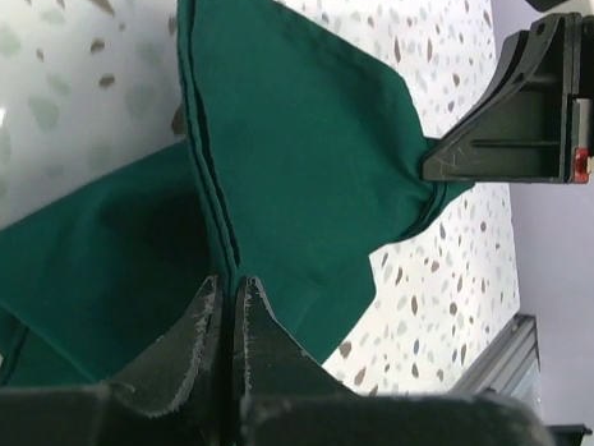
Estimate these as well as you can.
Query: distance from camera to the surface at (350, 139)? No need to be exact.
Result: 298 mm
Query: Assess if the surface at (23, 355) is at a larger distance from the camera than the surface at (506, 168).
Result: no
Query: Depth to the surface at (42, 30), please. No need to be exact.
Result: 249 mm
